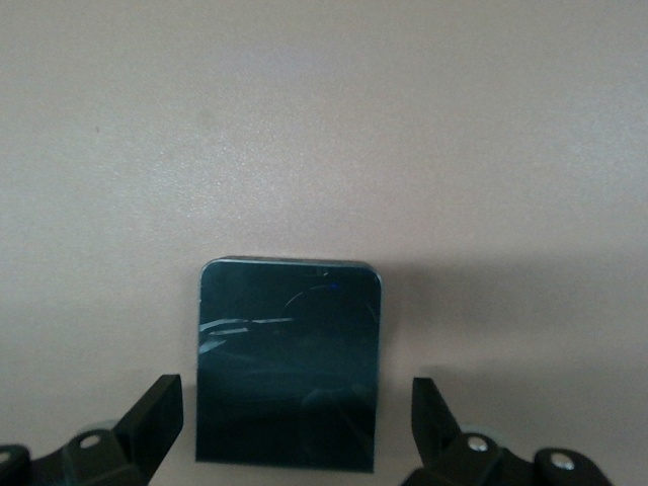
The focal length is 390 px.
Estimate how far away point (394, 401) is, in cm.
16.8
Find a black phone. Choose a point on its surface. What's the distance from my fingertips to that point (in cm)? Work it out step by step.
Where the fingertips would meet: at (300, 387), depth: about 16.4 cm
Black phone: at (288, 344), depth: about 15.6 cm
Forward = object depth - fingertip depth = 15.6 - 16.4 = -0.8 cm
Right of the fingertips: about -0.5 cm
Down from the fingertips: about -2.0 cm
Distance = sqrt(forward^2 + right^2 + down^2) = sqrt((-0.8)^2 + (-0.5)^2 + (-2.0)^2) = 2.2 cm
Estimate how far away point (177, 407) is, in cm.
14.6
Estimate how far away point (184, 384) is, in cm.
17.2
